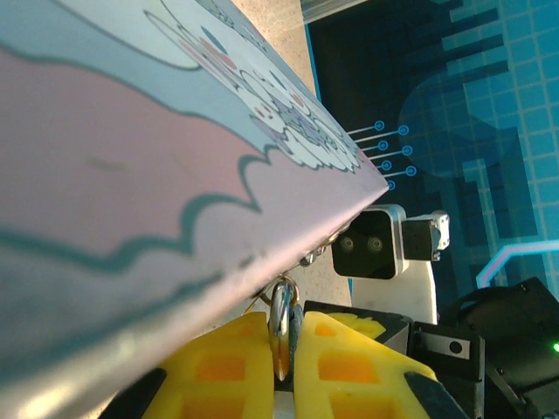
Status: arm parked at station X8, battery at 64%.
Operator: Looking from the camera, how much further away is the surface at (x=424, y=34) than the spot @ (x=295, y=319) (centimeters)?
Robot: Something like 49.5 centimetres.
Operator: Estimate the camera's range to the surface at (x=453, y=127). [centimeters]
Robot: 56.8 centimetres.
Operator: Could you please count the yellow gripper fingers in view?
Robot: There are two yellow gripper fingers in view.
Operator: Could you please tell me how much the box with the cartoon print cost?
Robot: I'm sorry, but I can't tell the box's price from this photo.
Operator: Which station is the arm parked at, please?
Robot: Station X8.
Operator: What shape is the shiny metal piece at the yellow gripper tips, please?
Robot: It is a rounded loop, like a ring.
